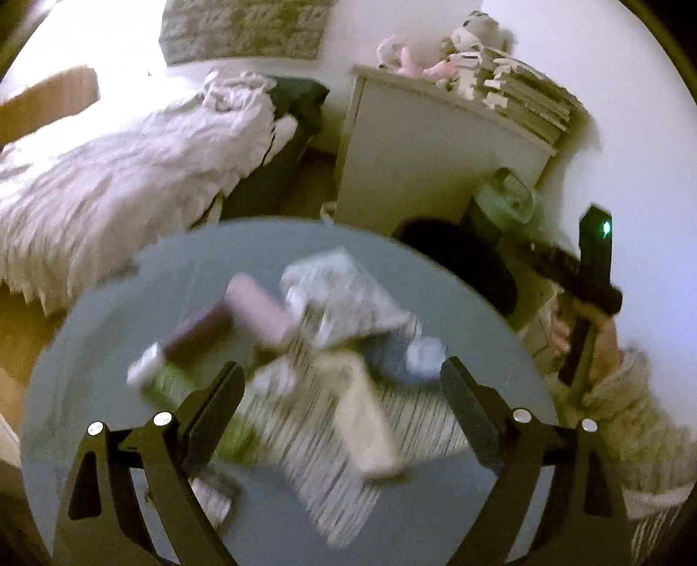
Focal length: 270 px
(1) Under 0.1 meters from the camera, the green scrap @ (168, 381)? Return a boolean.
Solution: False
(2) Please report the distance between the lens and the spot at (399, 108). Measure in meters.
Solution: 0.510 meters.
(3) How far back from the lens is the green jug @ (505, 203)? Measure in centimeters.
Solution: 50.7 centimeters.
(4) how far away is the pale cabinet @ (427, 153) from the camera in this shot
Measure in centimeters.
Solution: 58.8 centimeters.
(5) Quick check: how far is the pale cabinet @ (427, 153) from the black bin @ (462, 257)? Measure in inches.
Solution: 11.0 inches.
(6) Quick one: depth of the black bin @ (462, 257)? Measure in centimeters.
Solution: 55.5 centimeters.
